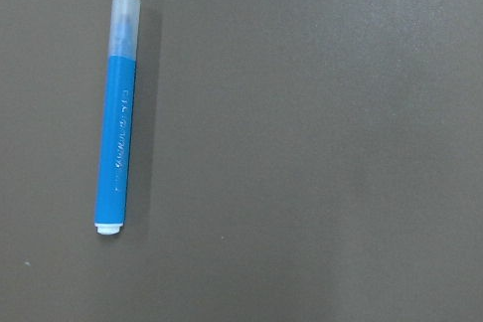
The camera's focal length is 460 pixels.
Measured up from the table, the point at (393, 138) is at 0.0 centimetres.
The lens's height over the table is 25.7 centimetres.
